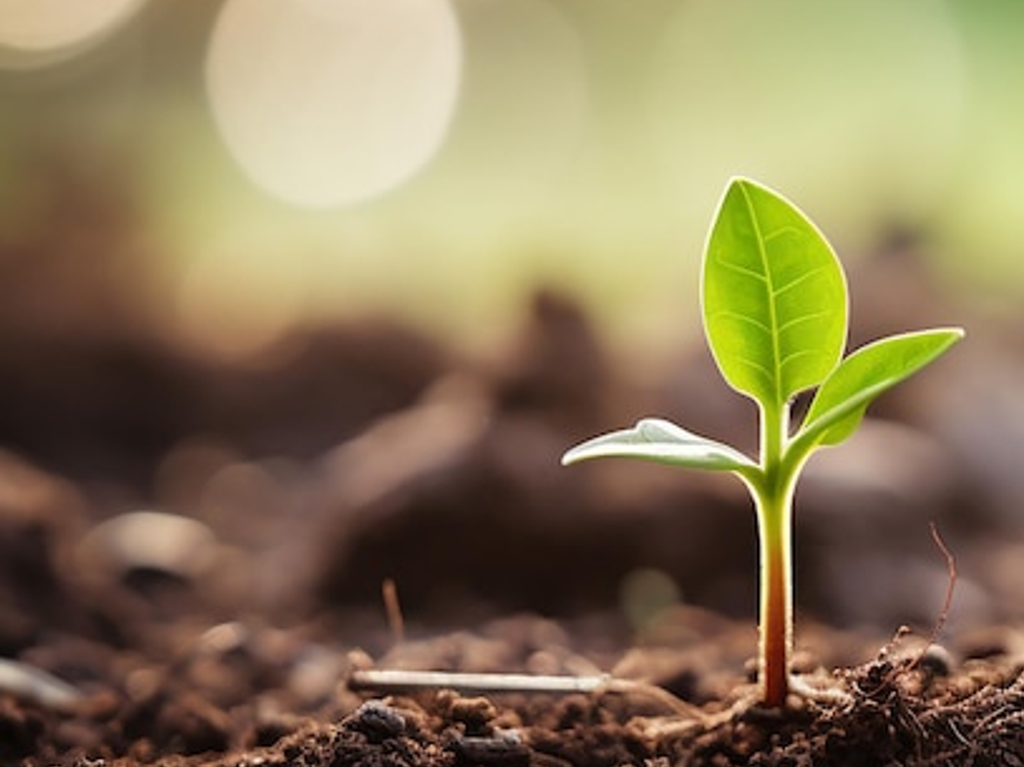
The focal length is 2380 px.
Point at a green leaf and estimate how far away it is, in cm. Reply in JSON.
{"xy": [771, 297], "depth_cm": 26.6}
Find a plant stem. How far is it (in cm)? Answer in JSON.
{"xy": [773, 559], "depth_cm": 26.8}
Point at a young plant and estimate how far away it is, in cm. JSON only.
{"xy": [776, 365], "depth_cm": 27.0}
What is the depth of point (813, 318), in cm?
26.7
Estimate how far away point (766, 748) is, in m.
0.27
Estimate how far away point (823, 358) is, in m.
0.27
